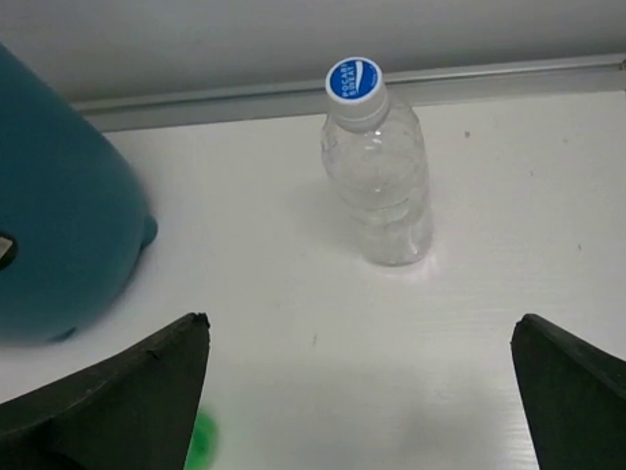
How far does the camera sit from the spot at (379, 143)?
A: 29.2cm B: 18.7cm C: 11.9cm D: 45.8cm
A: 29.2cm
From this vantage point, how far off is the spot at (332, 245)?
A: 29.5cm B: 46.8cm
B: 46.8cm
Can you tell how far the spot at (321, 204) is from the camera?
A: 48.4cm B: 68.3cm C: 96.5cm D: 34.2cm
A: 48.4cm
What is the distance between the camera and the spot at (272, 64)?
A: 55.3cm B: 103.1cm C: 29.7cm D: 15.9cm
A: 55.3cm
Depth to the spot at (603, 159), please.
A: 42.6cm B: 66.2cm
A: 42.6cm
